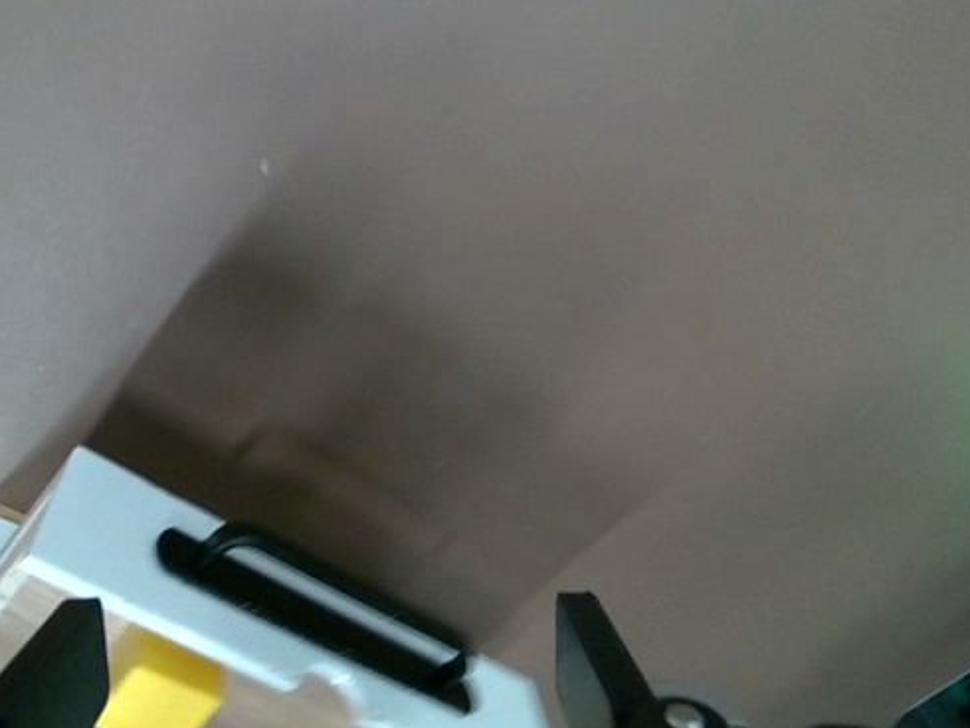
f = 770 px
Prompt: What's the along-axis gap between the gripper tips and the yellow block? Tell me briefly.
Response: 0.208 metres more.

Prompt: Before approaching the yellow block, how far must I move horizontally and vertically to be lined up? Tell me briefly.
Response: About 0.098 metres left and 0.149 metres down.

